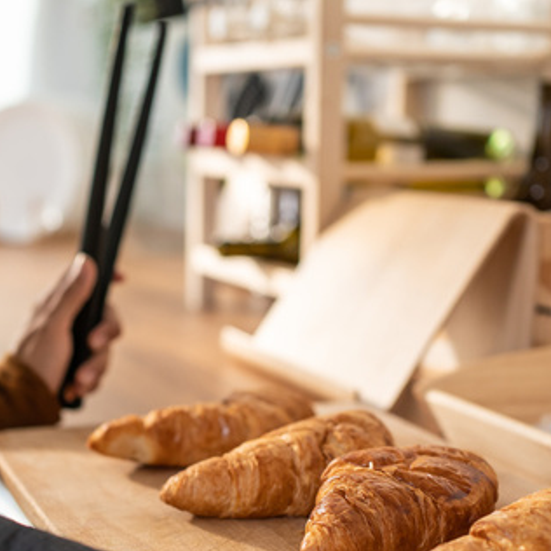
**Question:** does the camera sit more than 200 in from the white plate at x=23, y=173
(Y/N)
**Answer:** N

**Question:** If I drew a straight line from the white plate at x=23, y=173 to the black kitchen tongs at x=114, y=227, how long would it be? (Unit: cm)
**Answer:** roughly 167.5 cm

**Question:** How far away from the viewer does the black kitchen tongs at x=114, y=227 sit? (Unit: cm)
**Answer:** roughly 122.3 cm

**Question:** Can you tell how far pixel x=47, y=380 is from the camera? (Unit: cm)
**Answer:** roughly 129.5 cm

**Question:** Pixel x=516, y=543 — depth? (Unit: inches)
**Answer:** roughly 34.5 in

